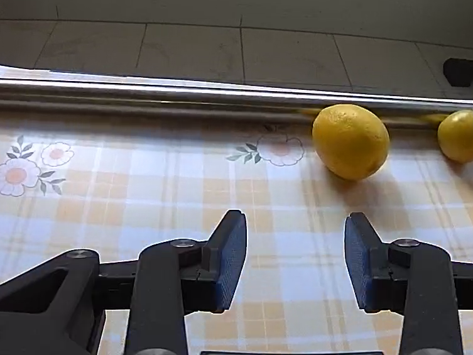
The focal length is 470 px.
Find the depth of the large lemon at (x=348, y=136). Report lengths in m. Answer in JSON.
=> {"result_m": 0.345}
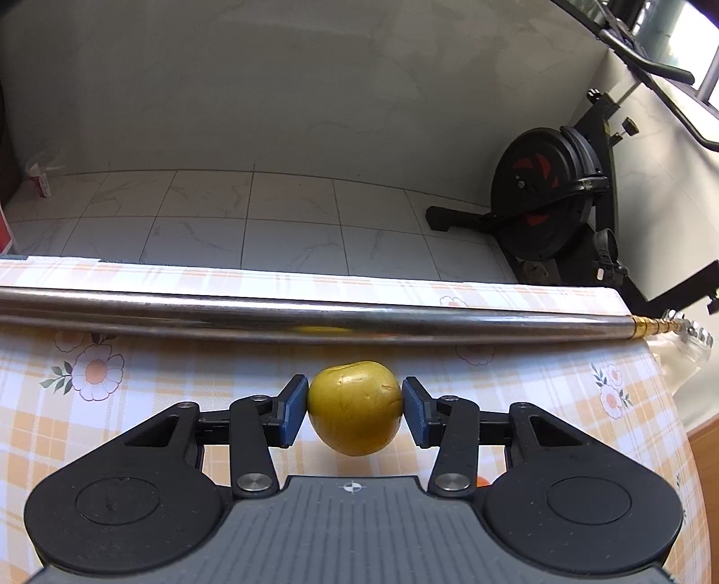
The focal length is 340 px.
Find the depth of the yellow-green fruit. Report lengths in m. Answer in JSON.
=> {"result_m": 0.129}
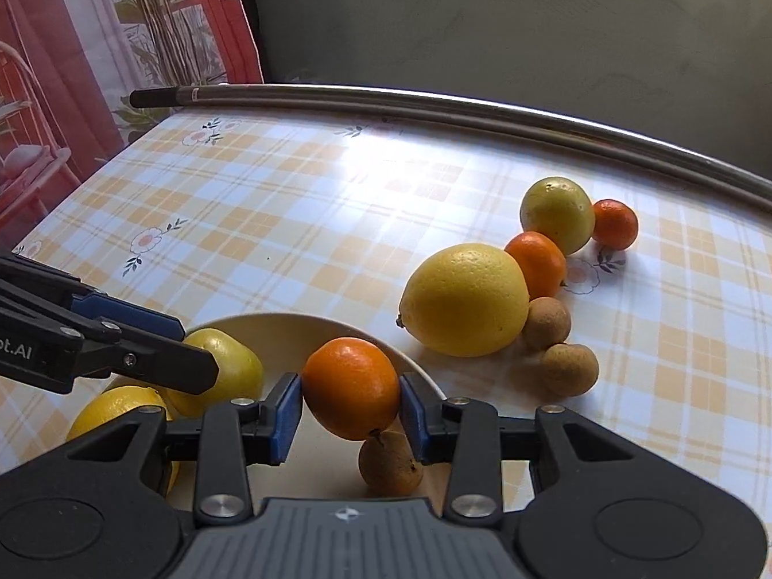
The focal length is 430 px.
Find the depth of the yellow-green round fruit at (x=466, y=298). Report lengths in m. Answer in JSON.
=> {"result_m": 0.182}
